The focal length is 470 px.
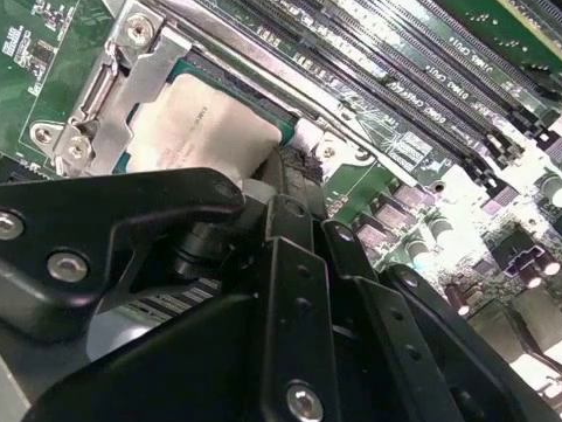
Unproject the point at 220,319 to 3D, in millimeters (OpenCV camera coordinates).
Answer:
(-10, 18, 79)

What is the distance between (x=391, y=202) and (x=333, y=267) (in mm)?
65

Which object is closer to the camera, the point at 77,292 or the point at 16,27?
the point at 77,292

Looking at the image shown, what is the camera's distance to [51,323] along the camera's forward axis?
6.5 cm

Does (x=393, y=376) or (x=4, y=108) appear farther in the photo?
(x=4, y=108)

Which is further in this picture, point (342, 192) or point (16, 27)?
point (342, 192)

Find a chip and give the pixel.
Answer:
(201,125)

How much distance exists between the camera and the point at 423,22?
0.448 feet

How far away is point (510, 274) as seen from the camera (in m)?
0.177

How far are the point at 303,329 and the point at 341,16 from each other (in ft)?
0.316

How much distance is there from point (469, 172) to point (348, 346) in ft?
0.297

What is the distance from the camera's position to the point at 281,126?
0.148 meters

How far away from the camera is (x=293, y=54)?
0.140m

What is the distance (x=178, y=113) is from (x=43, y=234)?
3.15 inches

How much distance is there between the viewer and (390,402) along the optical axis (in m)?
0.075

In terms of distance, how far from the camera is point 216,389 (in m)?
0.066

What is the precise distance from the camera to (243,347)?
7.5 cm

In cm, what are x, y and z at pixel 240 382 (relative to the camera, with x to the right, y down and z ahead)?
(-0.6, 2.6, 6.9)
